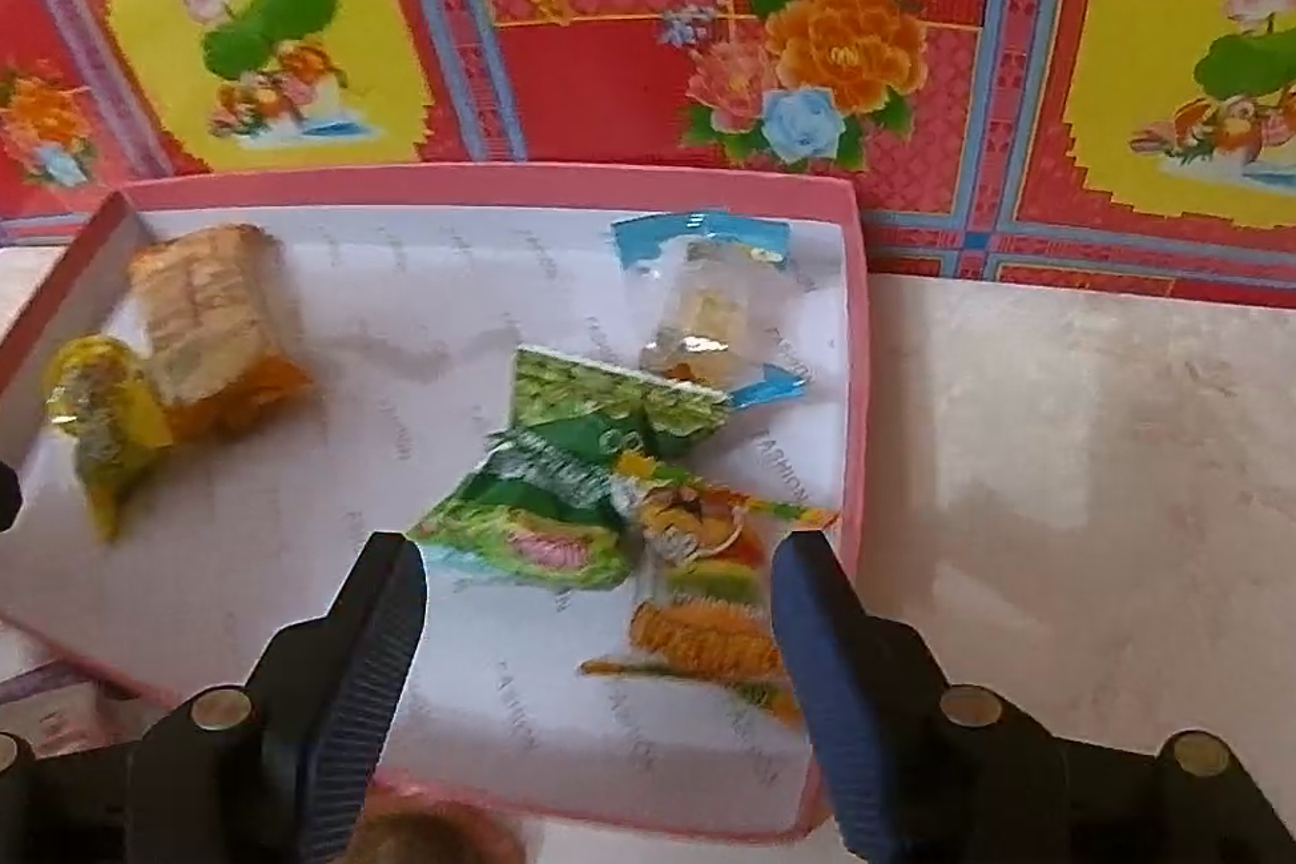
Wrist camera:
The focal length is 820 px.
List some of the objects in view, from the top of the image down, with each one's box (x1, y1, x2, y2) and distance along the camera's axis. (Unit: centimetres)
- clear blue snack packet: [612, 210, 806, 407]; 21.4 cm
- orange snack packet: [129, 225, 314, 441]; 22.7 cm
- yellow snack packet: [44, 335, 174, 542]; 22.8 cm
- green snack packet: [411, 347, 730, 590]; 17.6 cm

